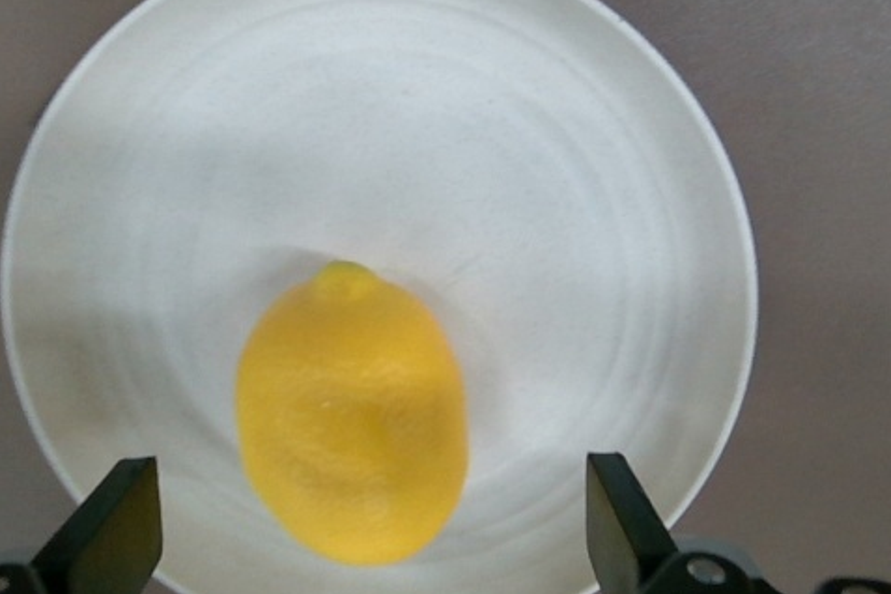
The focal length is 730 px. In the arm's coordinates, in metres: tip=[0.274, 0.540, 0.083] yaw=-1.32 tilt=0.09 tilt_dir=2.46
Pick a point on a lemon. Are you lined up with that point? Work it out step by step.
Lemon: pixel (348, 389)
Where the gripper would land: (386, 413)
Error right in the image: about -0.010 m
Error up in the image: about 0.006 m
Image right, in the arm's axes = (cos(yaw), sin(yaw)) = (cos(-1.32), sin(-1.32)) = (0.248, -0.969)
Image up, in the arm's axes = (-sin(yaw), cos(yaw)) = (0.969, 0.248)
Move = error right * image right + error up * image up = -0.010 * (0.248, -0.969) + 0.006 * (0.969, 0.248) = (0.003, 0.011) m
Target = tip + move = (0.274, 0.540) + (0.003, 0.011) = (0.277, 0.551) m
Length of the move = sqrt(0.003^2 + 0.011^2) = 0.011 m
Lined up (within 0.02 m)? 0.011 < 0.02, so yes
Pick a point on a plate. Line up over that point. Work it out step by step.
Plate: pixel (406, 103)
Where the gripper would land: (386, 413)
Error right in the image: about 0.003 m
Error up in the image: about 0.079 m
Image right, in the arm's axes = (cos(yaw), sin(yaw)) = (cos(-1.32), sin(-1.32)) = (0.248, -0.969)
Image up, in the arm's axes = (-sin(yaw), cos(yaw)) = (0.969, 0.248)
Move = error right * image right + error up * image up = 0.003 * (0.248, -0.969) + 0.079 * (0.969, 0.248) = (0.077, 0.017) m
Target = tip + move = (0.274, 0.540) + (0.077, 0.017) = (0.351, 0.557) m
Length of the move = sqrt(0.077^2 + 0.017^2) = 0.079 m
Lined up before moving (within 0.02 m)? 0.079 >= 0.02, so no
